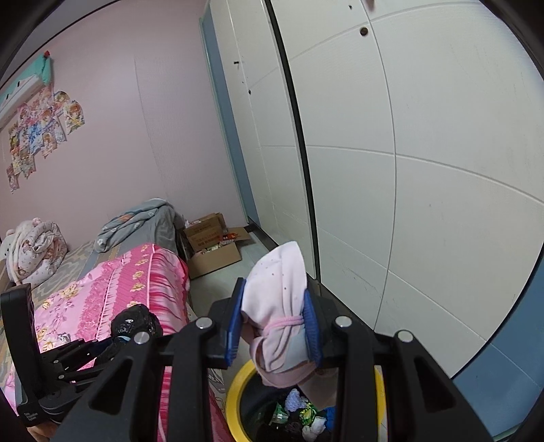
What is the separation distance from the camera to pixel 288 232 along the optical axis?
112.9cm

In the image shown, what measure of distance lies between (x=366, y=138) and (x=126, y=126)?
1734mm

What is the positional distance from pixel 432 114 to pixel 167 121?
5.697 feet

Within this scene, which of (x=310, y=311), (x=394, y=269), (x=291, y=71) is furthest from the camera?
(x=291, y=71)

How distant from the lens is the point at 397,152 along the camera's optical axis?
0.363 m

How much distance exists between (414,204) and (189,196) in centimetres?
167.7

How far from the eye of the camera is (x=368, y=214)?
1.714ft

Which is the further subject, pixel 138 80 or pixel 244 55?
pixel 138 80

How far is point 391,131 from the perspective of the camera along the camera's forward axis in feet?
1.155

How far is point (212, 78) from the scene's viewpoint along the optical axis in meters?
1.348

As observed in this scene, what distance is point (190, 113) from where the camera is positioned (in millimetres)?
1422

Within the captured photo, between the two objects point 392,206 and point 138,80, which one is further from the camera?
point 138,80

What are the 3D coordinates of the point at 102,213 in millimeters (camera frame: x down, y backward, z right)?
(-162, -1378, -1490)

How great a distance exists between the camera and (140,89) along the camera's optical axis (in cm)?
115.0

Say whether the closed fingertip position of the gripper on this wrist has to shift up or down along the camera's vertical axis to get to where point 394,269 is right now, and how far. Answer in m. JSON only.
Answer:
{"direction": "down", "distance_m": 0.066}

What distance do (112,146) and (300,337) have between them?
1904 millimetres

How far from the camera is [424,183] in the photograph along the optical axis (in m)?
0.327

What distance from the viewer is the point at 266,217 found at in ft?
4.581

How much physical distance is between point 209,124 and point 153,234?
1040 millimetres

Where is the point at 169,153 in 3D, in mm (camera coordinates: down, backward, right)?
(-641, -1480, -843)

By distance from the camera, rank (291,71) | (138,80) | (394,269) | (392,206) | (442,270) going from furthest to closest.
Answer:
(138,80) → (291,71) → (394,269) → (392,206) → (442,270)

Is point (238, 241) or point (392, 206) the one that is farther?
point (238, 241)

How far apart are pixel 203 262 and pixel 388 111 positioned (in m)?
1.505

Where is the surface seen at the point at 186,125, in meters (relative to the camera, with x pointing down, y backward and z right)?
(-0.865, -1.452, -0.700)

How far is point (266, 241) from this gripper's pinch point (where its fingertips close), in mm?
1518

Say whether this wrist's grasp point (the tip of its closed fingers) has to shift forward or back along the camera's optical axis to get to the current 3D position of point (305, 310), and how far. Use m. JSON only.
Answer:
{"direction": "back", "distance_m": 0.032}

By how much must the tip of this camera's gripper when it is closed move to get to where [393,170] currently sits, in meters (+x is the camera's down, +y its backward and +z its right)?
(-0.171, -0.261, 0.266)
